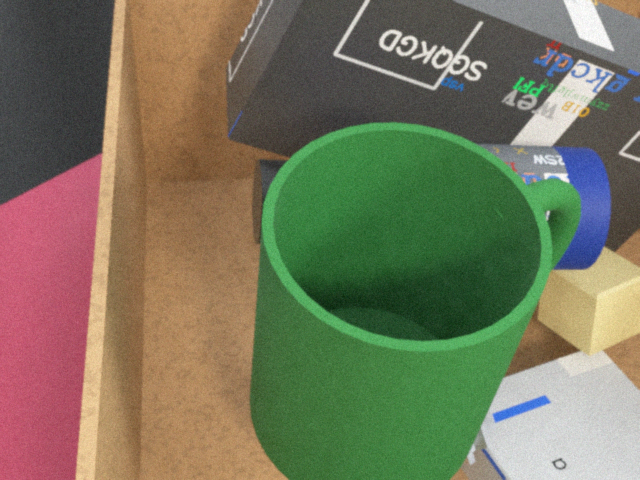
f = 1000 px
checking depth order, the point at x=360, y=407 or the point at x=569, y=23 nearer the camera?
point at x=360, y=407
Verify: the point at x=321, y=0 has smaller depth from the camera than the block @ x=593, y=303. (yes/no)
Yes
How far is the point at x=551, y=309 to the mug @ x=396, y=273, in centimeters? Digits only.
10.2
the camera and the mug @ x=396, y=273 less than 20 cm apart? (yes/no)
No
So how far away from us is the point at x=442, y=119 in this picture, in centimeters? Digits only.
37.8
What's the camera's distance to the point at x=521, y=76, in centimeters? Digits only.
36.5
